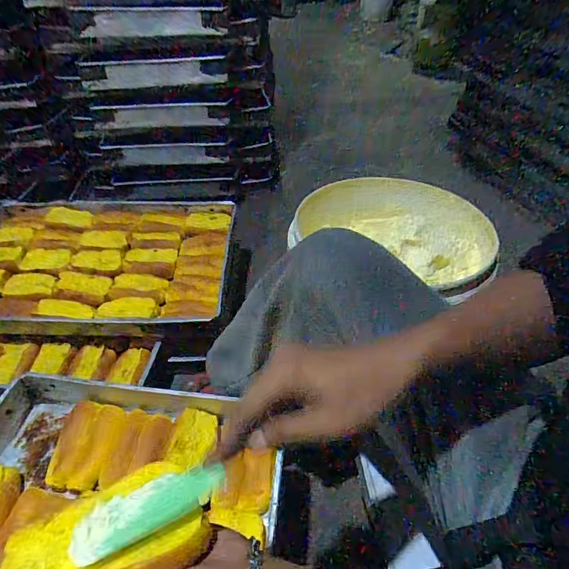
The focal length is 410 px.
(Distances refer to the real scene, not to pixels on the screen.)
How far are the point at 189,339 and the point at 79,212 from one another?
0.511 metres

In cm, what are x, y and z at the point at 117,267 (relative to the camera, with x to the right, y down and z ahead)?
(-37.9, -3.9, 91.7)

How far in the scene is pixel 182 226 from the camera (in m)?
1.046

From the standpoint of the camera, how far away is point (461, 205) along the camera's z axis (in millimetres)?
733

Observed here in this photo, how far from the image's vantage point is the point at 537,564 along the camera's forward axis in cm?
34.4

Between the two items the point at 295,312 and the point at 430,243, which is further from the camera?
the point at 430,243

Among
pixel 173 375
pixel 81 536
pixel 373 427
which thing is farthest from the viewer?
pixel 173 375

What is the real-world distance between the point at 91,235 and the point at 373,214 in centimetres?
67.5

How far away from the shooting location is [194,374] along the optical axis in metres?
0.836

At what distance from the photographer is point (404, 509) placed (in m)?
0.412

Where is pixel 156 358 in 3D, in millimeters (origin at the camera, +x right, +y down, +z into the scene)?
(-264, 152, 826)

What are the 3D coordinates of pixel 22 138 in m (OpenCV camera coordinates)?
(-0.759, -0.419, 1.173)

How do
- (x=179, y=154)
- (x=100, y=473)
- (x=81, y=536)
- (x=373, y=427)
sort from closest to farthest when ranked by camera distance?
(x=81, y=536)
(x=373, y=427)
(x=100, y=473)
(x=179, y=154)

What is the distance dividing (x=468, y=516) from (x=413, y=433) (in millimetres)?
88

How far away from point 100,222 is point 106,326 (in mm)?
385

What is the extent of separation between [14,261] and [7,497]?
1.990 ft

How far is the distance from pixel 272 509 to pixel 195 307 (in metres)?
0.478

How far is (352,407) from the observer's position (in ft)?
1.553

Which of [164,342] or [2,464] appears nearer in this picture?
[2,464]

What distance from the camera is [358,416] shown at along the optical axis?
468 millimetres

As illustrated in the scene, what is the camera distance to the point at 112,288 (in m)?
0.864

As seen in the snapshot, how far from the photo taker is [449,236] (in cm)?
67.1

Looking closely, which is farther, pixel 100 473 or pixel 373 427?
pixel 100 473
